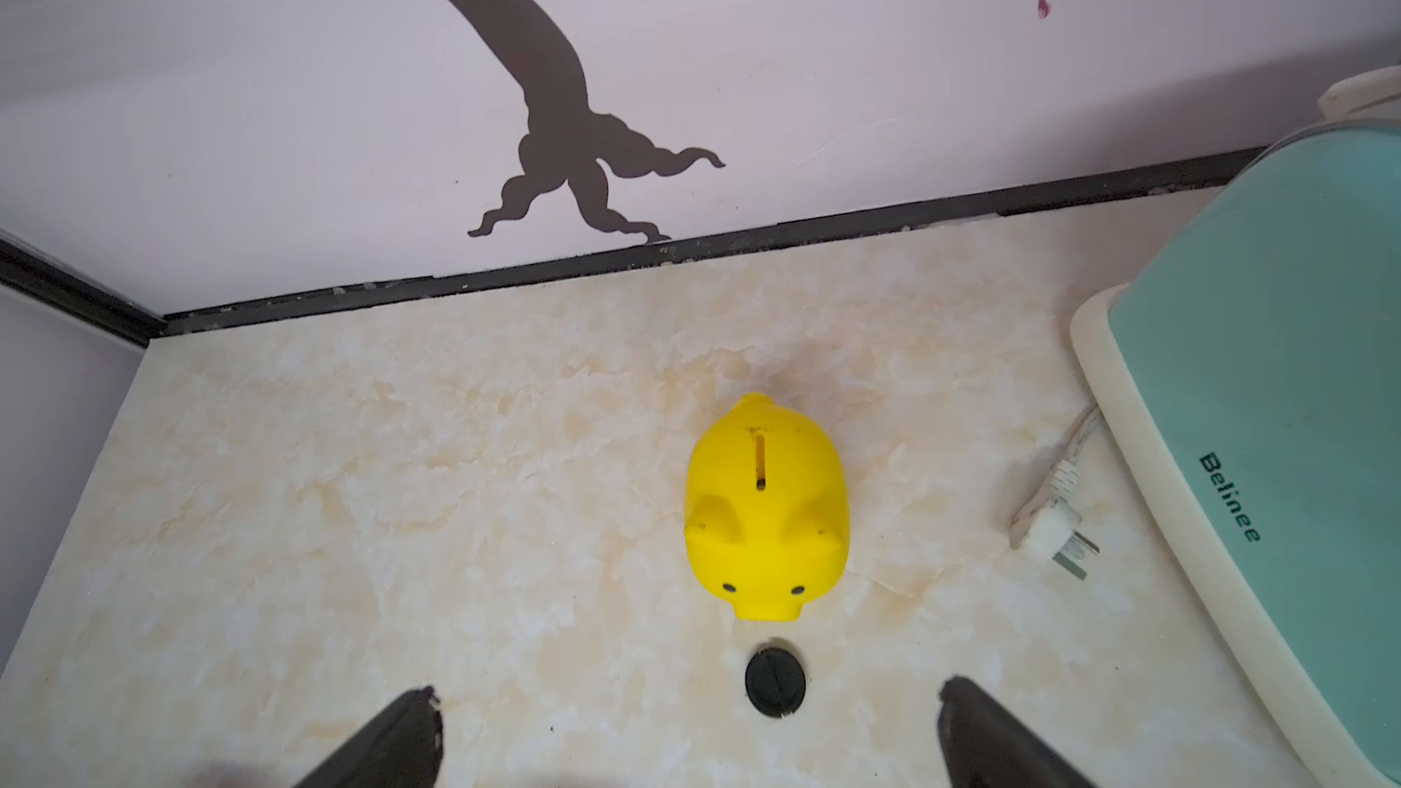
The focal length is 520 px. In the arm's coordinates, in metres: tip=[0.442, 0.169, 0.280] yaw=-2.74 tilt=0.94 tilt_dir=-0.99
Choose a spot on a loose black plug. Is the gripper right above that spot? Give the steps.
Loose black plug: at (776, 679)
Spot straight below the gripper: (784, 703)
Offset right in the picture ≈ -0.004 m
Offset up in the picture ≈ 0.013 m
Picture right, in the arm's axes = (cos(yaw), sin(yaw)) = (cos(-2.74), sin(-2.74)) = (-0.920, -0.391)
Picture up, in the arm's axes = (-sin(yaw), cos(yaw)) = (0.391, -0.920)
Move = offset right × picture right + offset up × picture up = -0.004 × (-0.920, -0.391) + 0.013 × (0.391, -0.920) = (0.009, -0.010) m
New position = tip + move = (0.442, 0.169) + (0.009, -0.010) = (0.451, 0.159) m
Length of the move = √(0.009² + (-0.010)²) = 0.013 m
Lined up (within 0.02 m)? 0.013 < 0.02, so yes
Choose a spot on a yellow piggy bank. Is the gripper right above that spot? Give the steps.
Yellow piggy bank: at (766, 506)
Spot straight below the gripper: (784, 703)
Offset right in the picture ≈ 0.004 m
Offset up in the picture ≈ 0.086 m
Picture right, in the arm's axes = (cos(yaw), sin(yaw)) = (cos(-2.74), sin(-2.74)) = (-0.920, -0.391)
Picture up, in the arm's axes = (-sin(yaw), cos(yaw)) = (0.391, -0.920)
Move = offset right × picture right + offset up × picture up = 0.004 × (-0.920, -0.391) + 0.086 × (0.391, -0.920) = (0.030, -0.081) m
New position = tip + move = (0.442, 0.169) + (0.030, -0.081) = (0.472, 0.088) m
Length of the move = √(0.030² + (-0.081)²) = 0.086 m
Lined up (within 0.02 m)? 0.086 ≥ 0.02, so no
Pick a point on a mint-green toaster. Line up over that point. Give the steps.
Mint-green toaster: at (1283, 456)
Spot straight below the gripper: (784, 703)
Offset right in the picture ≈ 0.236 m
Offset up in the picture ≈ 0.097 m
Picture right, in the arm's axes = (cos(yaw), sin(yaw)) = (cos(-2.74), sin(-2.74)) = (-0.920, -0.391)
Picture up, in the arm's axes = (-sin(yaw), cos(yaw)) = (0.391, -0.920)
Move = offset right × picture right + offset up × picture up = 0.236 × (-0.920, -0.391) + 0.097 × (0.391, -0.920) = (-0.179, -0.182) m
New position = tip + move = (0.442, 0.169) + (-0.179, -0.182) = (0.263, -0.013) m
Length of the move = √((-0.179)² + (-0.182)²) = 0.255 m
Lined up before the move (within 0.02 m)? 0.255 ≥ 0.02, so no
